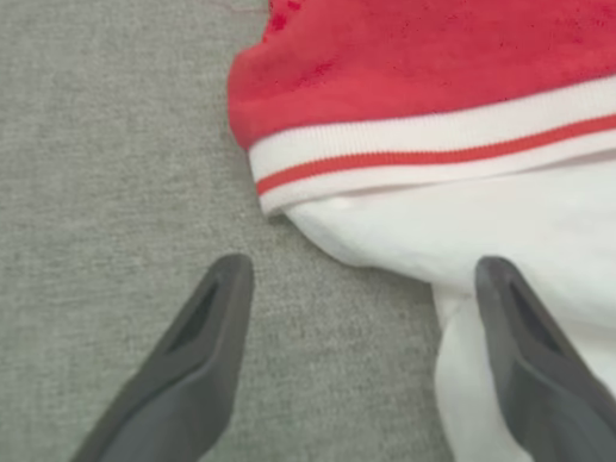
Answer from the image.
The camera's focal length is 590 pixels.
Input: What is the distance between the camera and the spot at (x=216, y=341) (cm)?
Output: 8.4 cm, roughly.
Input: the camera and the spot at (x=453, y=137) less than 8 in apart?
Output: yes
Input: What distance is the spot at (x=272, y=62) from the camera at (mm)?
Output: I'd say 145 mm.
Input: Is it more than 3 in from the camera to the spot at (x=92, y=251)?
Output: yes
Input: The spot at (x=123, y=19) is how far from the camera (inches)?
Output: About 6.5 in.
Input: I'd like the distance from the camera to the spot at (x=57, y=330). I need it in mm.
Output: 115 mm or so.
